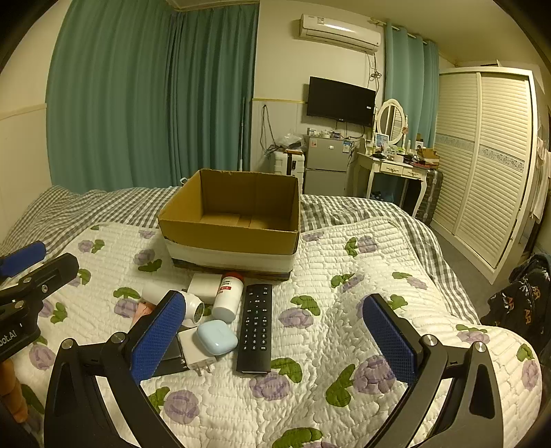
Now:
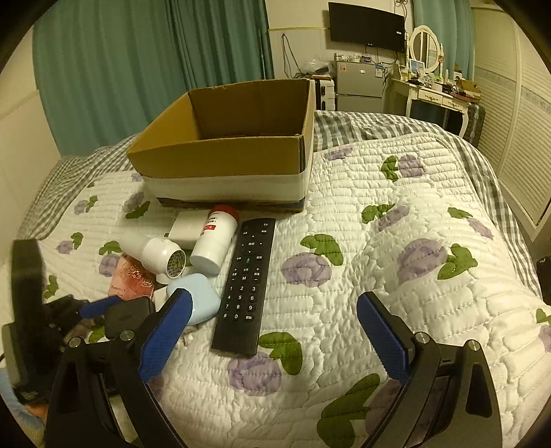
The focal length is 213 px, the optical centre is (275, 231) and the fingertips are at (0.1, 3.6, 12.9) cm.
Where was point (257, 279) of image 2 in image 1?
[265, 324]
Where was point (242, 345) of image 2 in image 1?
[261, 366]
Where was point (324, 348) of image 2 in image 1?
[315, 364]
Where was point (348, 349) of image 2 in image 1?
[331, 360]
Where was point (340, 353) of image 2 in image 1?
[326, 363]
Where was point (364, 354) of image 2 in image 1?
[341, 359]
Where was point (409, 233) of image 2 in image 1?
[363, 291]
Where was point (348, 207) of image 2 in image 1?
[321, 277]
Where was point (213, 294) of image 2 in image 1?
[232, 334]
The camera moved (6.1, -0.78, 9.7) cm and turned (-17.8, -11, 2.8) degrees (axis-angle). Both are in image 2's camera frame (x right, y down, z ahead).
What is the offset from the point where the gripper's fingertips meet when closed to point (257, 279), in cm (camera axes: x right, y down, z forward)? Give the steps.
Same point in image 1: (265, 324)
Lens distortion: small
With the camera's turn undone = (265, 324) rotated by (17.8, 11, -2.8) degrees = (308, 252)
Shift in x = 308 - 257 = 51 px
Pixels from centre = 308 - 275 = 33 px
Depth = (focal length × move right - pixels from centre × move ahead) / shift = (213 × 6.1 - 33 × 9.7) / 51 = (1299.3 - 320.1) / 51 = 979.2 / 51 = 19.2 cm
Right of the camera = (x - centre x) × depth / focal length = (257 - 275) × 19.2 / 213 = -1.6 cm
Down from the camera = (y - centre y) × depth / focal length = (279 - 231) × 19.2 / 213 = 4.3 cm
From the fingertips = (right, down, depth) - fingertips = (-1.6, 4.3, 19.2) - (0.1, 3.6, 12.9) = (-1.7, 0.7, 6.3) cm
Between the fingers? no
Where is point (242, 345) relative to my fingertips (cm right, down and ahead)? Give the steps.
Same point in image 1: (261, 366)
Lens distortion: noticeable, but triangulation still works here
With the camera's turn undone = (261, 366) rotated by (17.8, 11, -2.8) degrees = (306, 286)
Shift in x = 306 - 242 = 64 px
Pixels from centre = 306 - 275 = 31 px
Depth = (focal length × move right - pixels from centre × move ahead) / shift = (213 × 6.1 - 31 × 9.7) / 64 = (1299.3 - 300.7) / 64 = 998.6 / 64 = 15.6 cm
Right of the camera ≈ -2.7 cm
Down from the camera ≈ 9.4 cm
From the fingertips = (right, down, depth) - fingertips = (-2.7, 9.4, 15.6) - (0.1, 3.6, 12.9) = (-2.8, 5.8, 2.7) cm
Between the fingers? no
